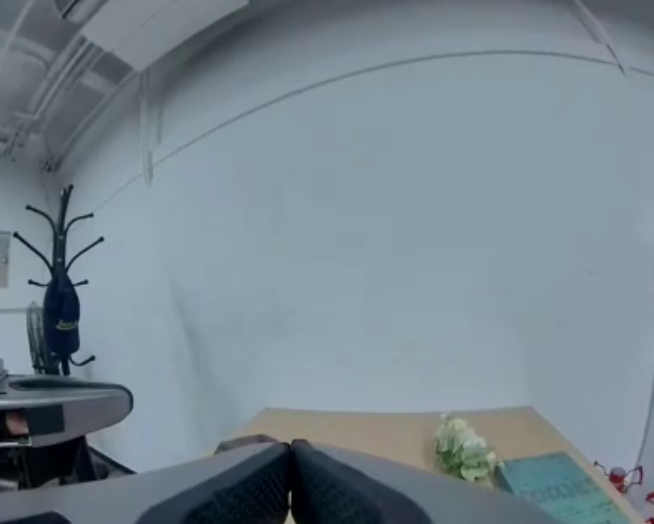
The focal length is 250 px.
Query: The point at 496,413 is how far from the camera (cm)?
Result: The depth is 75.3 cm.
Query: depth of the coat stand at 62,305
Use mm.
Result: 625 mm or so.
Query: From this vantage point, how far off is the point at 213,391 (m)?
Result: Close to 1.131 m.
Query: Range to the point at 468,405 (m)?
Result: It's roughly 0.816 m from the lens.
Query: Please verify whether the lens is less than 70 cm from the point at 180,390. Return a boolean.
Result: False
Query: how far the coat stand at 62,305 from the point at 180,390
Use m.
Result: About 0.852 m.
